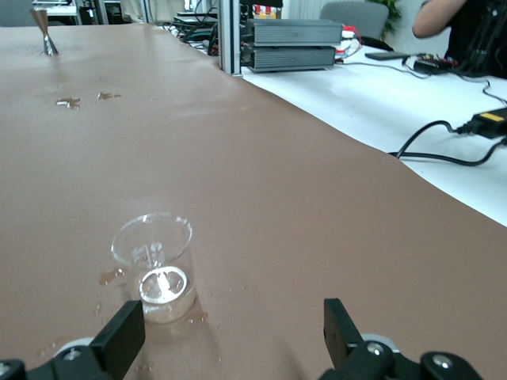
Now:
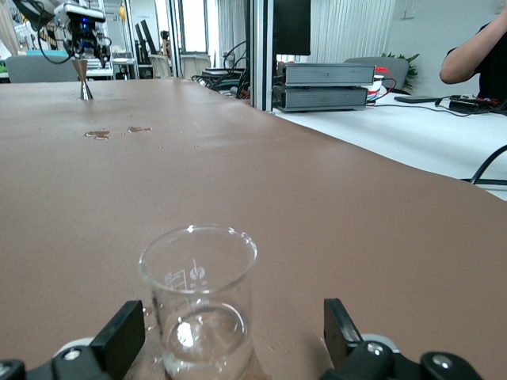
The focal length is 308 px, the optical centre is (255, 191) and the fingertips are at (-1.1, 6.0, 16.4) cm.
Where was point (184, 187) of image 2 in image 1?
[153, 162]
